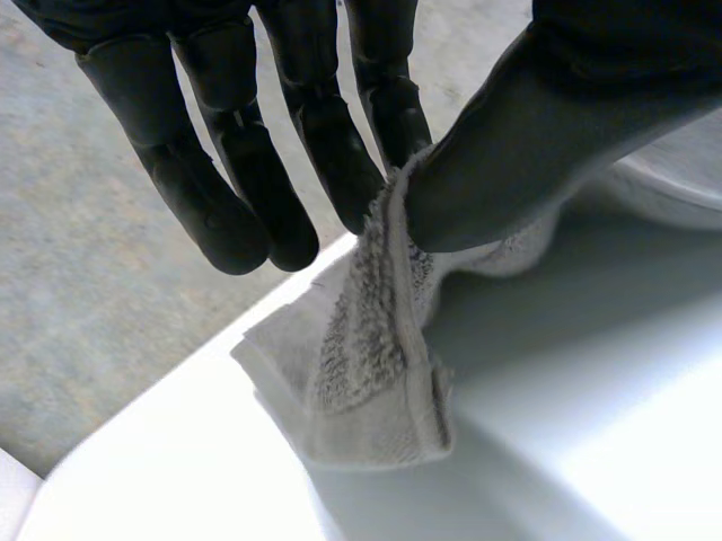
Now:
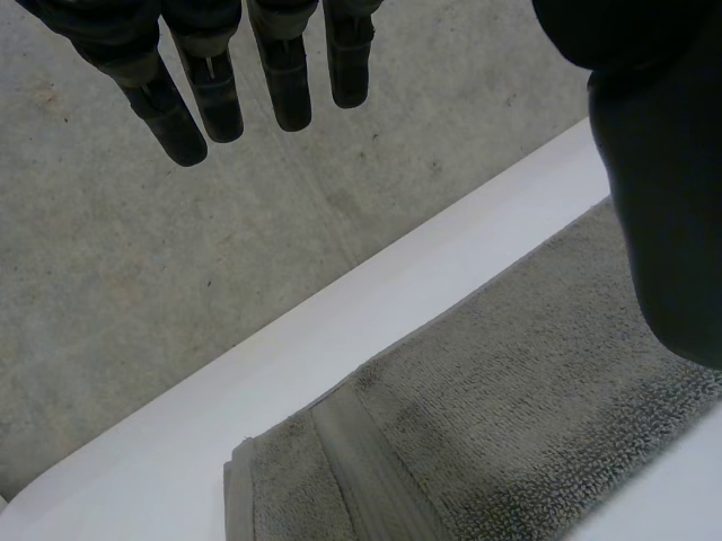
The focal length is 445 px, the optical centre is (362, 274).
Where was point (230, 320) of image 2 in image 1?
[248, 277]
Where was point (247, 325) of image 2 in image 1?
[267, 280]
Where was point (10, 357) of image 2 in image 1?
[21, 334]
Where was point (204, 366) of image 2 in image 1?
[226, 327]
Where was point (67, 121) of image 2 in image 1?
[40, 65]
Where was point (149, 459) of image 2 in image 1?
[186, 428]
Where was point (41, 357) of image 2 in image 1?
[53, 332]
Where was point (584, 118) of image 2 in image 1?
hidden
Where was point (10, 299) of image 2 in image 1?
[11, 272]
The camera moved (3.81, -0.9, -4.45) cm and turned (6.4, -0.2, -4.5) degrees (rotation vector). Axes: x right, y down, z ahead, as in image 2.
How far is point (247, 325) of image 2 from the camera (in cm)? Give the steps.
In image 1: (267, 280)
Lens distortion: small
With the camera's turn undone = (267, 280) rotated by (-6.4, 0.2, 4.5) degrees = (266, 322)
Disparity in x = 266 - 247 = 19 px
Pixels from centre = 266 - 362 = -96 px
Depth = (focal length * move right - pixels from centre * move ahead) / disparity = (445 * 3.81 - (-96) * (-4.45)) / 19 = (1695.45 - 427.2) / 19 = 1268.25 / 19 = 66.8 cm
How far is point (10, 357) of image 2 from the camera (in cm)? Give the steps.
In image 1: (21, 334)
Lens distortion: small
With the camera's turn undone = (21, 334) rotated by (-6.4, 0.2, 4.5) degrees = (12, 358)
Disparity in x = 12 - 10 = 2 px, too small to triangulate
Depth ~ 56.4 cm
